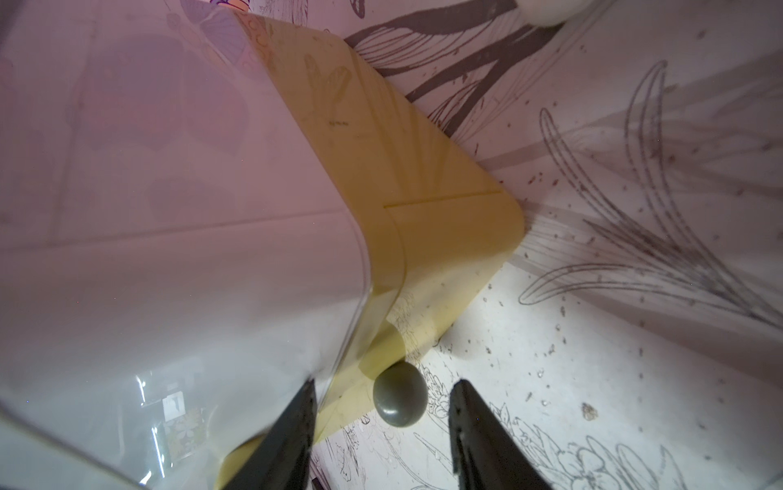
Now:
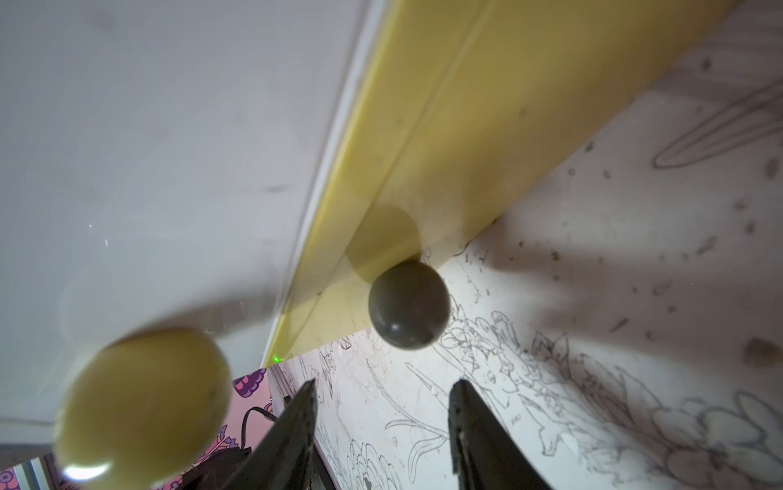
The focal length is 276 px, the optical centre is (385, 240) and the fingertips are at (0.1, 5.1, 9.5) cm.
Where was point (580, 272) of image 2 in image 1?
[502, 362]
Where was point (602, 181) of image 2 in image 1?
[500, 307]
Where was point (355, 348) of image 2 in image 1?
[373, 422]
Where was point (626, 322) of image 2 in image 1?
[531, 395]
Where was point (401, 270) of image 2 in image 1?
[391, 372]
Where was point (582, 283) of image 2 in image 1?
[505, 369]
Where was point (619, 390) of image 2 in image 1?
[539, 441]
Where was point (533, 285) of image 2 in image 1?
[481, 369]
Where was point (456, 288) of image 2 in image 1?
[438, 370]
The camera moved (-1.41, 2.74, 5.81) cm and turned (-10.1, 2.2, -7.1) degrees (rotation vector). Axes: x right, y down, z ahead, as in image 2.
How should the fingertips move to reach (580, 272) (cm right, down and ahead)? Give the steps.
Match in image 1: (502, 362)
Lens distortion: small
With the camera's turn undone = (502, 362) rotated by (10.1, -2.2, 7.1) degrees = (471, 318)
Disparity in x = 471 - 580 = -109 px
Pixels from centre = 471 - 385 = 86 px
Depth = (focal length × move right - pixels from centre × move ahead) / disparity = (276 × (-1.41) - 86 × 5.81) / (-109) = (-389.16 - 499.66) / (-109) = -888.82 / (-109) = 8.2 cm
Right of the camera = (x - centre x) × depth / focal length = (580 - 385) × 8.2 / 276 = 5.8 cm
Down from the camera = (y - centre y) × depth / focal length = (272 - 240) × 8.2 / 276 = 1.0 cm
From the fingertips = (right, down, depth) - fingertips = (5.8, 1.0, 8.2) - (0.1, 5.1, 9.5) = (5.7, -4.1, -1.3) cm
Between the fingers? no
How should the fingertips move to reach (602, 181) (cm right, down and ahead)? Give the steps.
Match in image 1: (500, 307)
Lens distortion: small
With the camera's turn undone = (500, 307) rotated by (10.1, -2.2, 7.1) degrees = (479, 269)
Disparity in x = 479 - 602 = -123 px
Pixels from centre = 479 - 385 = 94 px
Depth = (focal length × move right - pixels from centre × move ahead) / disparity = (276 × (-1.41) - 94 × 5.81) / (-123) = (-389.16 - 546.14) / (-123) = -935.3 / (-123) = 7.6 cm
Right of the camera = (x - centre x) × depth / focal length = (602 - 385) × 7.6 / 276 = 6.0 cm
Down from the camera = (y - centre y) × depth / focal length = (181 - 240) × 7.6 / 276 = -1.6 cm
From the fingertips = (right, down, depth) - fingertips = (6.0, -1.6, 7.6) - (0.1, 5.1, 9.5) = (5.9, -6.7, -1.9) cm
Between the fingers? no
